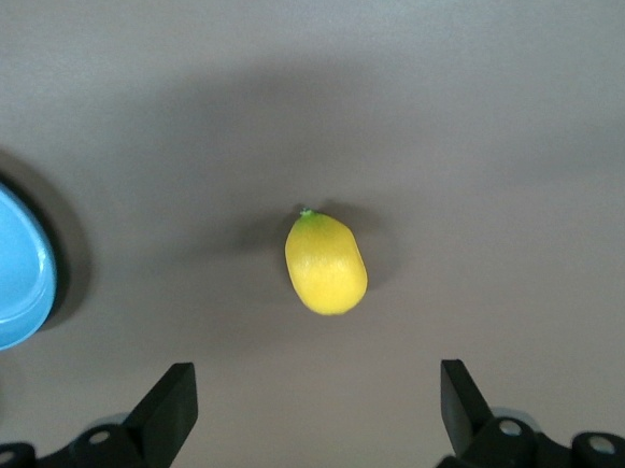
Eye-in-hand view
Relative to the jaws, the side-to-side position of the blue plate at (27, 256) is 270 mm to the left.
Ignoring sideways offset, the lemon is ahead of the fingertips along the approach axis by 152 mm.
